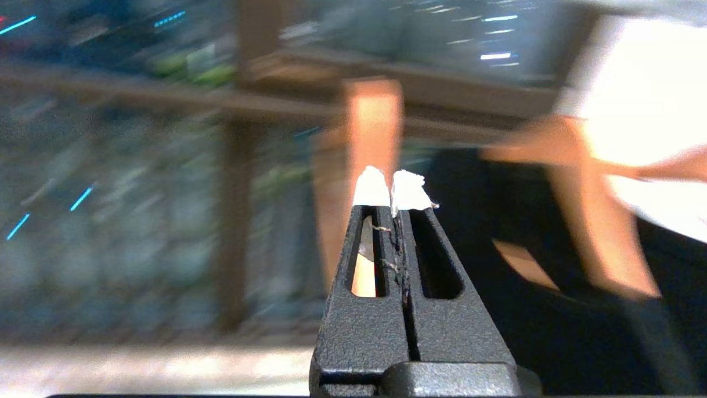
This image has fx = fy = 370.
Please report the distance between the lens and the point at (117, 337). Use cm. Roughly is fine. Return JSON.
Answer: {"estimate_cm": 103}
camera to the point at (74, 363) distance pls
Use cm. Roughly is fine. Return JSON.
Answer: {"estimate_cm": 100}
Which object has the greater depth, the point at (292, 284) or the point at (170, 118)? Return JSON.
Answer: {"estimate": "point at (292, 284)"}
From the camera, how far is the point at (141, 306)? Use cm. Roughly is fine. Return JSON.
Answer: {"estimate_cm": 104}
